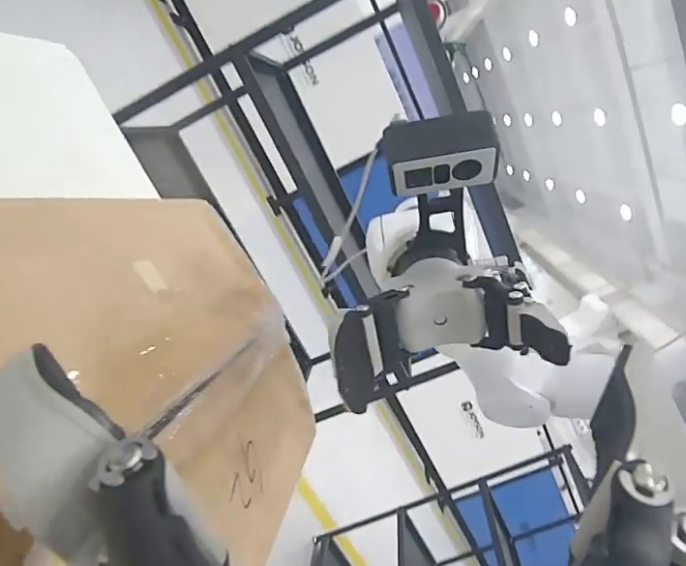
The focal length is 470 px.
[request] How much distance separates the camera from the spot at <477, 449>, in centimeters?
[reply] roughly 331.8 cm
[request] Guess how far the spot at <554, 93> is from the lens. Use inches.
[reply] roughly 204.2 in
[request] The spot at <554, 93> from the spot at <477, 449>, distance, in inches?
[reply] roughly 162.6 in
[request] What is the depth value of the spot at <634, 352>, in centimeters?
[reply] roughly 10.4 cm
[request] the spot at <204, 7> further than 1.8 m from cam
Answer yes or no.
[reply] yes
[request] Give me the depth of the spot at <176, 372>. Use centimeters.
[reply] roughly 26.3 cm
